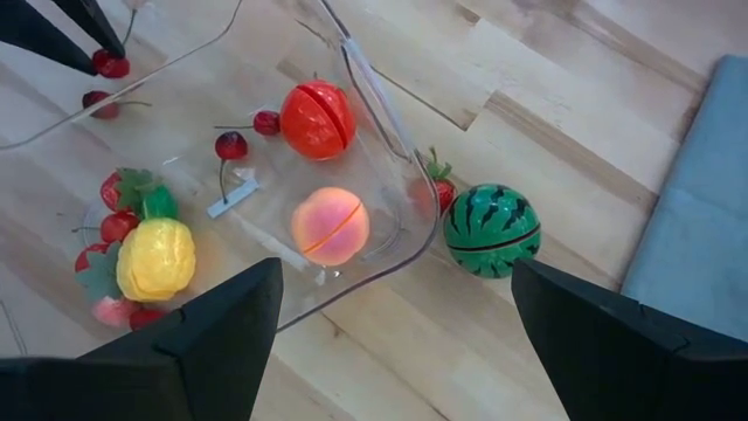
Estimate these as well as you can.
> In the camera image, which way does the gripper travel when it goes straight from the dark green watermelon ball over to the red strawberry near (138, 316): right or left?
left
> Suppose the dark green watermelon ball is moved to where the red strawberry near (138, 316) now sits. Which way does it go in the image, right or left?
left
